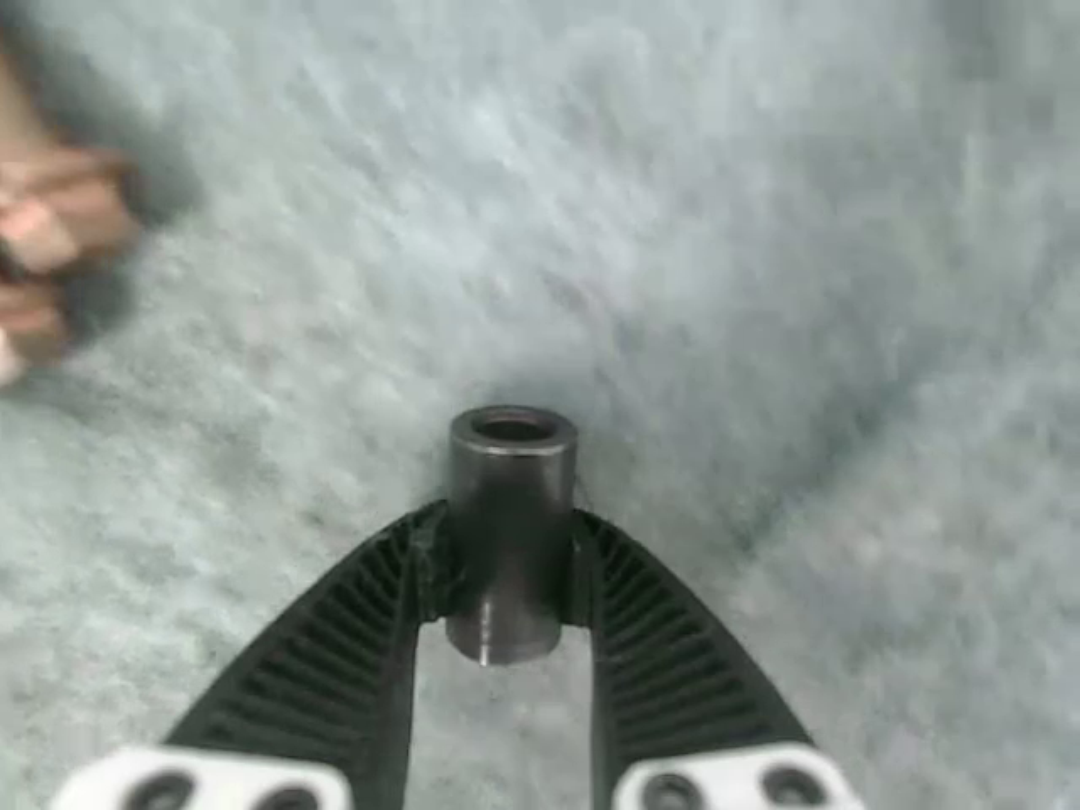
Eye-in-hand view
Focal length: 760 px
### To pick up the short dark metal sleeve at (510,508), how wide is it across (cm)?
~1.7 centimeters

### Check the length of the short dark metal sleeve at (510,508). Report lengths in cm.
~3.9 centimeters

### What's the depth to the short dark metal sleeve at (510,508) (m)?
~0.107 meters

